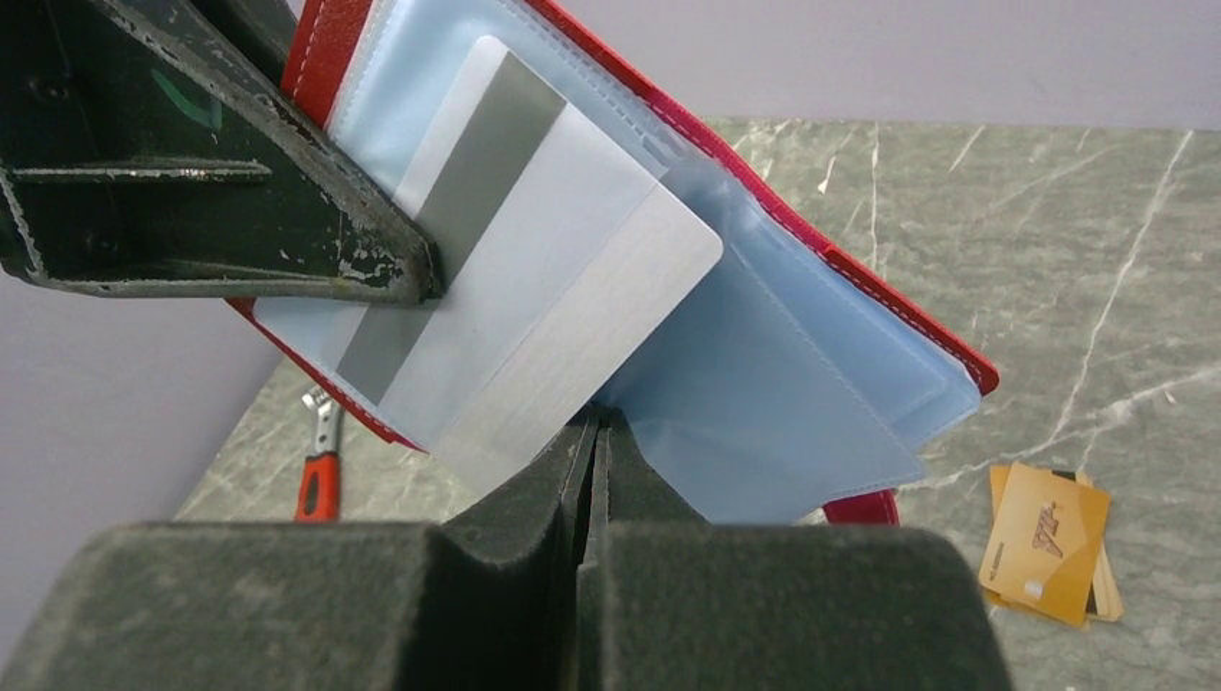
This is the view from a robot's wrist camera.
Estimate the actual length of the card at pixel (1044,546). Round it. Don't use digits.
eight centimetres
